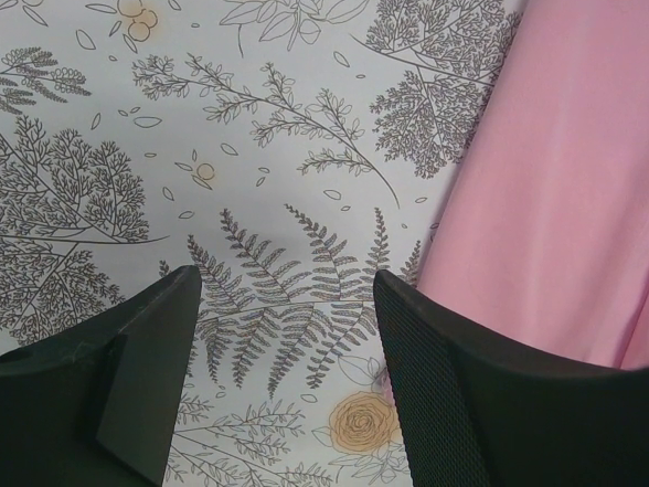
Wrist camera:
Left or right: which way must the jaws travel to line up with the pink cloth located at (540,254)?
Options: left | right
right

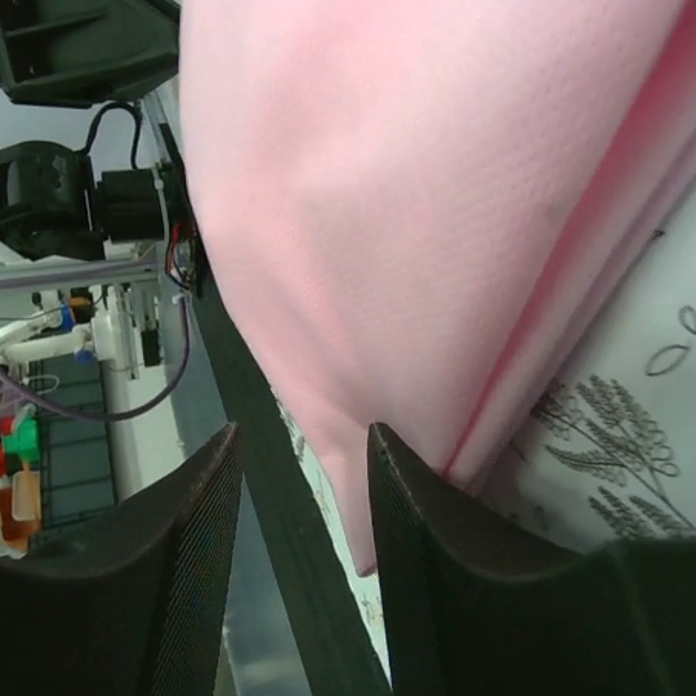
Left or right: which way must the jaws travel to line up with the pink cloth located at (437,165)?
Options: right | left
right

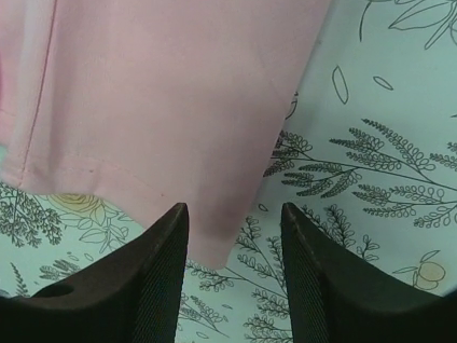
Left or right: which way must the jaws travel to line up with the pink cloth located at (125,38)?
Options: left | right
left

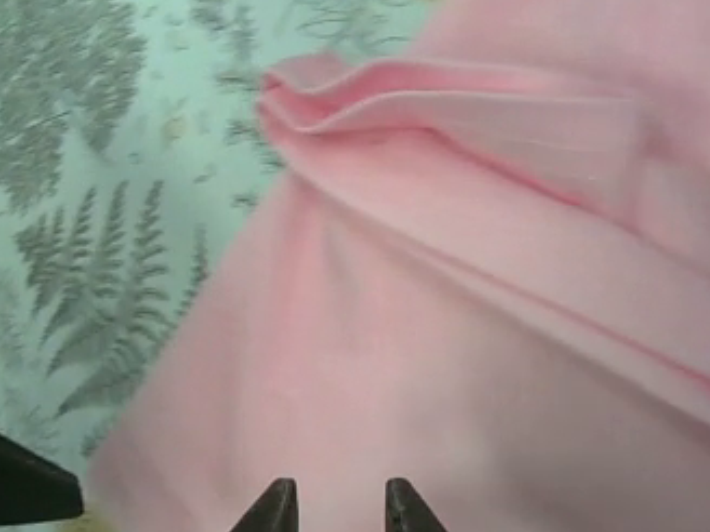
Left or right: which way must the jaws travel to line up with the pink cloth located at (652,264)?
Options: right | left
right

